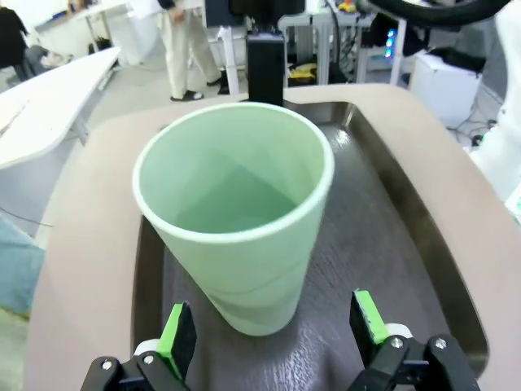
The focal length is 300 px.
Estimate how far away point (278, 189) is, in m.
0.183
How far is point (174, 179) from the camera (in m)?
0.154
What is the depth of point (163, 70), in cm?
278.4
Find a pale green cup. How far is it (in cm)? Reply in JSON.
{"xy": [232, 182], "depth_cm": 18.4}
